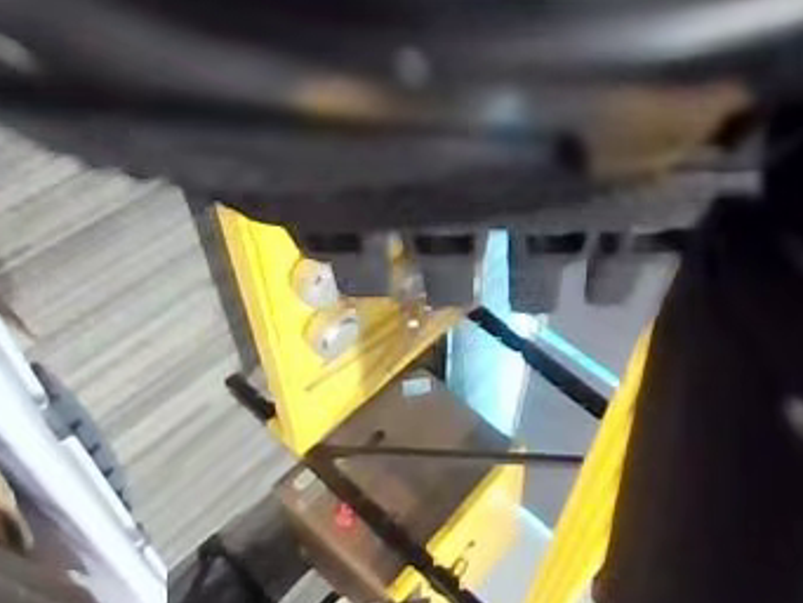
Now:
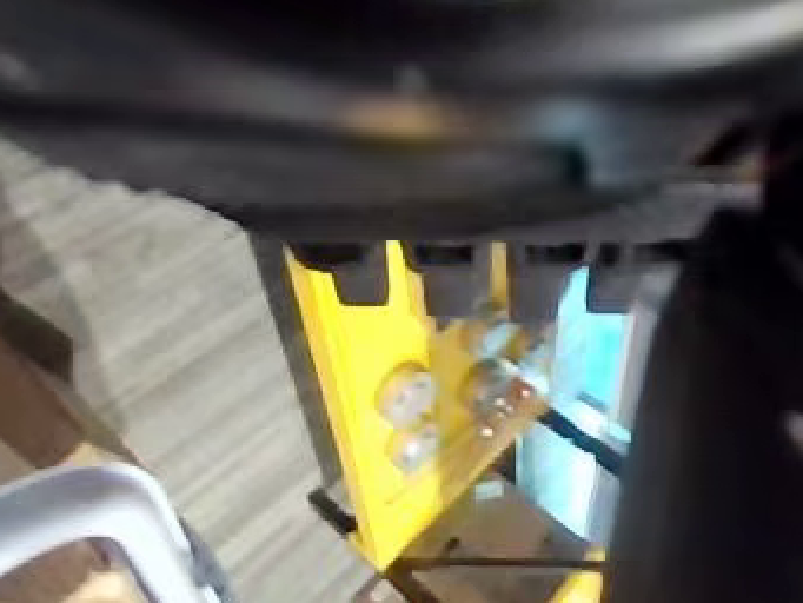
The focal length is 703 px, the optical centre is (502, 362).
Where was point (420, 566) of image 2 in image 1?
[342, 454]
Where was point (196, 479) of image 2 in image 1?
[100, 354]
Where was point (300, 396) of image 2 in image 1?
[214, 275]
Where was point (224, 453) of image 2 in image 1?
[131, 329]
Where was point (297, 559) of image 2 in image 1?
[216, 443]
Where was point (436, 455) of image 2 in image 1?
[358, 343]
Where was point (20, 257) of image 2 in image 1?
out of view
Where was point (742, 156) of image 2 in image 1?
on the gripper
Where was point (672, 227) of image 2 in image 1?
on the gripper
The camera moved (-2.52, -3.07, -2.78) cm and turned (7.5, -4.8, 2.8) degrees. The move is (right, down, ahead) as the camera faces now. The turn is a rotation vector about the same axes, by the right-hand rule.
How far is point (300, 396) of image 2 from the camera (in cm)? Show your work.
Match in image 1: (214, 275)
Lens distortion: small
Corrected for the turn = (214, 275) rotated by (-7.5, 4.8, -2.8) degrees = (281, 381)
Parallax in x = 281 − 300 = -19 px
Pixels from centre = 281 − 502 = -221 px
Depth = (focal length × move right − pixels from centre × move ahead) / parallax = (703 × (-2.52) − (-221) × (-2.78)) / (-19) = (-1771.56 − 614.38) / (-19) = -2385.94 / (-19) = 125.6 cm
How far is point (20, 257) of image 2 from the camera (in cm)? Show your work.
Match in image 1: out of view, so can't triangulate
Estimated depth ≈ 78.5 cm
